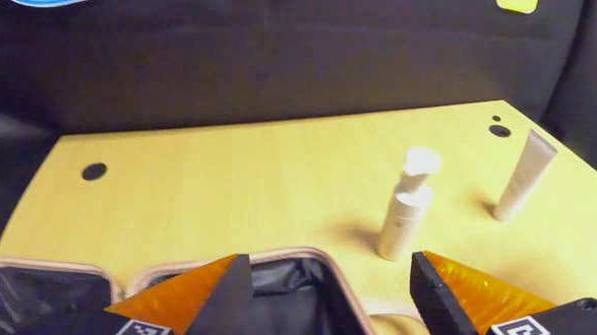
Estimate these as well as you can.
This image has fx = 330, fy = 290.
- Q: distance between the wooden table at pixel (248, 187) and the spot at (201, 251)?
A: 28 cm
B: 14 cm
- B: 14 cm
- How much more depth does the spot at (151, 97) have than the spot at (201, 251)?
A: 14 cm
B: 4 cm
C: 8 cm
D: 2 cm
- A: 14 cm
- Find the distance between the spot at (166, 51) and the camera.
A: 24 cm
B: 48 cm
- B: 48 cm
